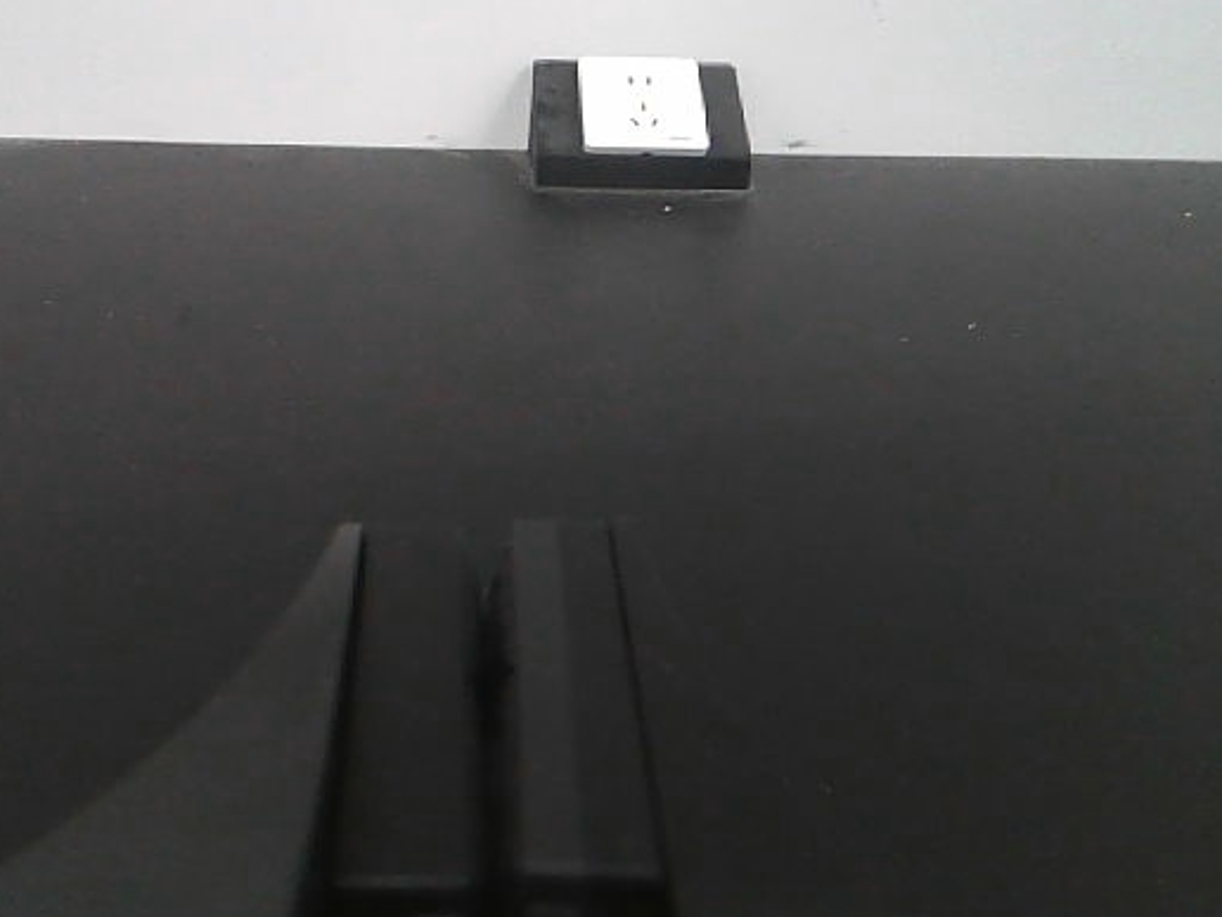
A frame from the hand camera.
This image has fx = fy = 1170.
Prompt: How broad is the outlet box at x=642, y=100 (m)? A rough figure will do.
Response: 0.09 m

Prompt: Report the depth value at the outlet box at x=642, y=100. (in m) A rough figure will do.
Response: 0.81 m

